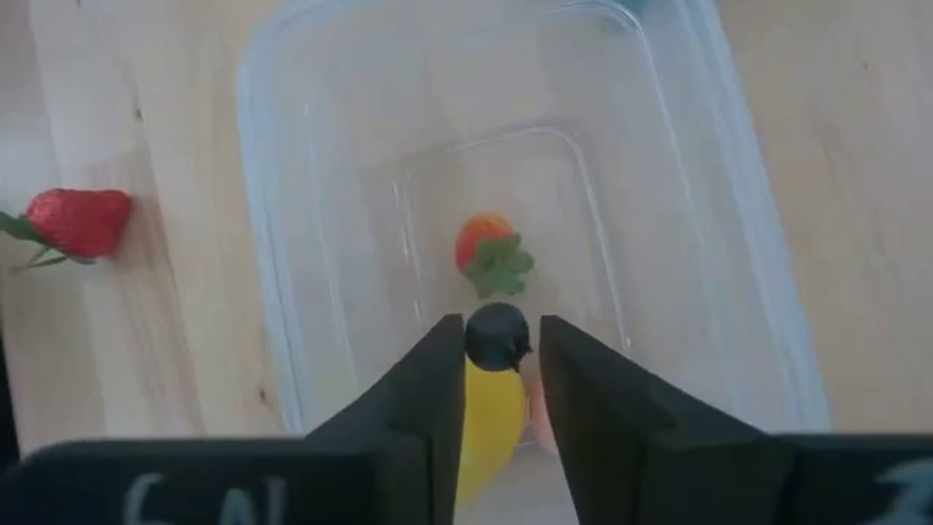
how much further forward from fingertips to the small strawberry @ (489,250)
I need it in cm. about 8.5 cm
